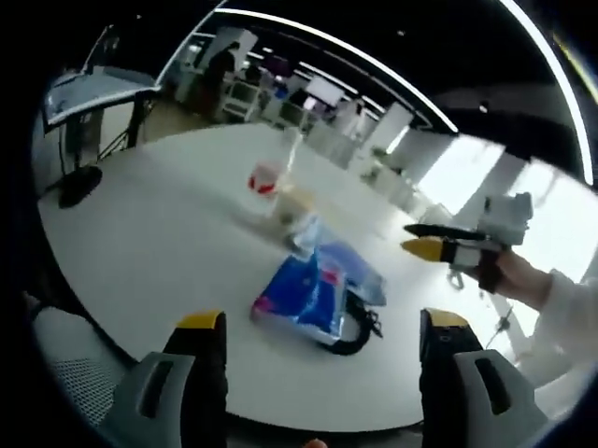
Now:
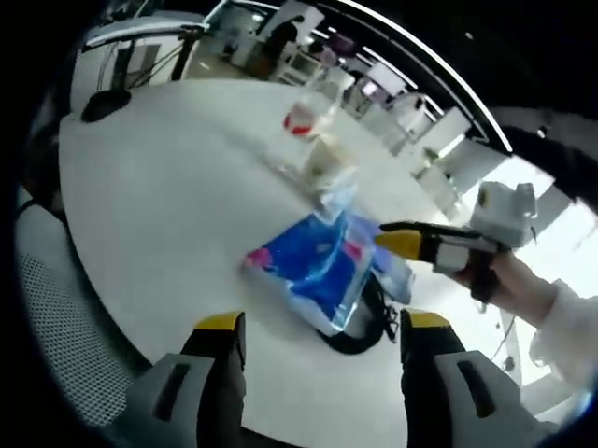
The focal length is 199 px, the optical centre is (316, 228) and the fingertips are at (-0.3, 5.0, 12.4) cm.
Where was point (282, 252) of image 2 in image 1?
[278, 295]
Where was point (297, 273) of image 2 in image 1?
[296, 308]
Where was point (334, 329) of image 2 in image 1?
[333, 339]
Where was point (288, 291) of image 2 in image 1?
[295, 324]
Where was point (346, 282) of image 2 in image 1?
[331, 303]
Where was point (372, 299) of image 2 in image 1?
[354, 309]
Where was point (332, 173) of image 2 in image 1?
[300, 219]
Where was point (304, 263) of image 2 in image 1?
[298, 299]
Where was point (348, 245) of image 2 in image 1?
[325, 274]
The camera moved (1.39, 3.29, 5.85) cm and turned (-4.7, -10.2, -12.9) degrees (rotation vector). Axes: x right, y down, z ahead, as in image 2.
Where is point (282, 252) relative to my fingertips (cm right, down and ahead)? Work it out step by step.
In image 1: (278, 295)
Lens distortion: too large to triangulate
Depth by eye ≈ 19.7 cm
Right of the camera = (x - centre x) × depth / focal length = (282 - 316) × 19.7 / 199 = -3.4 cm
Down from the camera = (y - centre y) × depth / focal length = (252 - 228) × 19.7 / 199 = 2.4 cm
Offset = (right, down, depth) - fingertips = (-3.4, 2.4, 19.7) - (-0.3, 5.0, 12.4) = (-3.1, -2.6, 7.3) cm
Would closing now pinch that exact spot? no
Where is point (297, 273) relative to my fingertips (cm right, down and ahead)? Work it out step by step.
In image 1: (296, 308)
Lens distortion: too large to triangulate
Depth by eye ≈ 16.8 cm
Right of the camera = (x - centre x) × depth / focal length = (297 - 316) × 16.8 / 199 = -1.6 cm
Down from the camera = (y - centre y) × depth / focal length = (273 - 228) × 16.8 / 199 = 3.8 cm
Offset = (right, down, depth) - fingertips = (-1.6, 3.8, 16.8) - (-0.3, 5.0, 12.4) = (-1.3, -1.2, 4.4) cm
Would closing now pinch that exact spot? no
